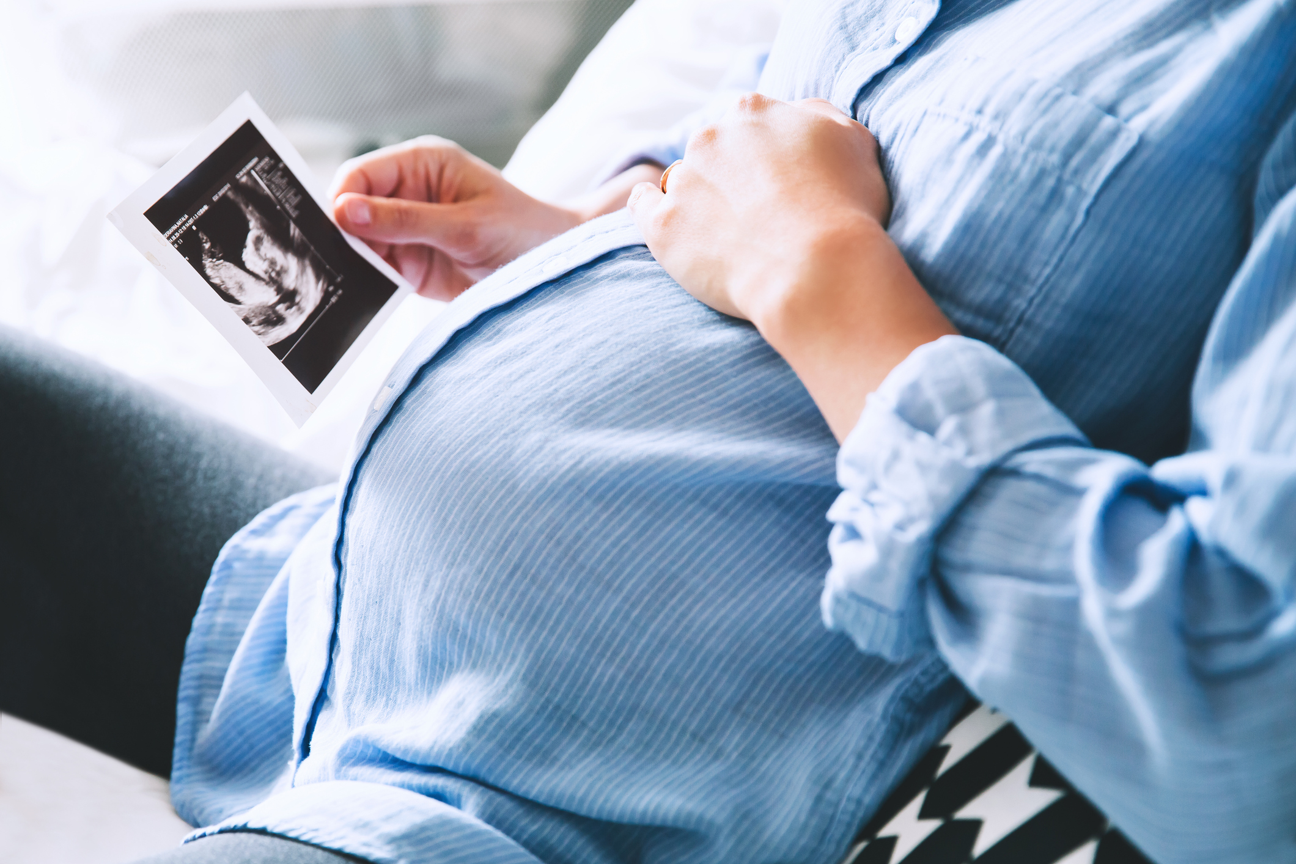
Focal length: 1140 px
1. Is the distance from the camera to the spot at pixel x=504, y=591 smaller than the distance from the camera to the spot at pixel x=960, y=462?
no
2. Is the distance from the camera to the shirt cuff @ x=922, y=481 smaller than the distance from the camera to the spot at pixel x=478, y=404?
yes
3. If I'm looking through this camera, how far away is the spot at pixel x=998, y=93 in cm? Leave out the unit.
52.6
